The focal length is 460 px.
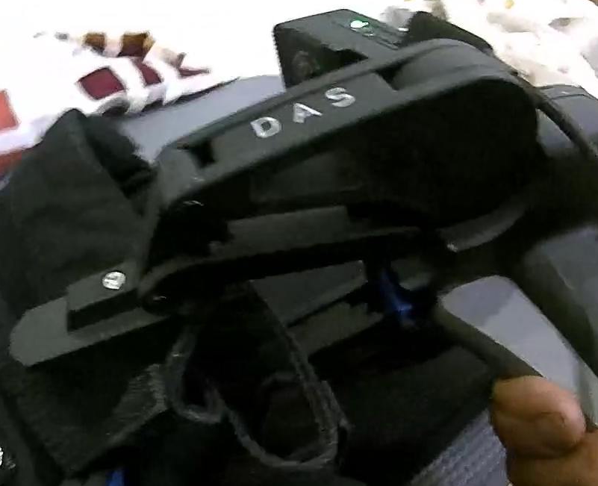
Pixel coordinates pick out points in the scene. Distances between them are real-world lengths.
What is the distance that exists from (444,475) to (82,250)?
0.608ft

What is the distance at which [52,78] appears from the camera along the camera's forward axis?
0.471 m

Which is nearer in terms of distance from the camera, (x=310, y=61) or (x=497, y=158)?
(x=497, y=158)

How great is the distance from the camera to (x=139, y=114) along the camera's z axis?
572 mm

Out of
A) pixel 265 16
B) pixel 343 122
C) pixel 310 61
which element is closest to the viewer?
pixel 343 122

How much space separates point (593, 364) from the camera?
0.297 ft

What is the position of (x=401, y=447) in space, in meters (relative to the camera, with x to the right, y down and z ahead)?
(0.050, 0.090, 0.191)

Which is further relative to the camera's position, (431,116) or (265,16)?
(265,16)

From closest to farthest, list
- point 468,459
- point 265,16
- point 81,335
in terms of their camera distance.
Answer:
point 81,335 → point 468,459 → point 265,16

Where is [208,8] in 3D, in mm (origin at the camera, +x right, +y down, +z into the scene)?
(-137, -415, 720)

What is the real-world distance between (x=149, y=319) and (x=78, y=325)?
19 mm

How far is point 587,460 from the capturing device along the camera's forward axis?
9.0cm

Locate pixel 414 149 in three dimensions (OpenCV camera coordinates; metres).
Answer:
(0.023, -0.019, 0.088)

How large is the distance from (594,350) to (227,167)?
0.300ft

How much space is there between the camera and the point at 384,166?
90 mm

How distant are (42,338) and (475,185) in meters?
0.112

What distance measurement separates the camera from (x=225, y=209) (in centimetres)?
8.5

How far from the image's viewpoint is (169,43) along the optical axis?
69.9 centimetres

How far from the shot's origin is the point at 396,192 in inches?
3.77

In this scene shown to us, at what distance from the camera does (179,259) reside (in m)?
0.094

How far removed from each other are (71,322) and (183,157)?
0.053m

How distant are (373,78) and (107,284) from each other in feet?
0.250

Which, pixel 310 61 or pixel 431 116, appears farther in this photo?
pixel 310 61
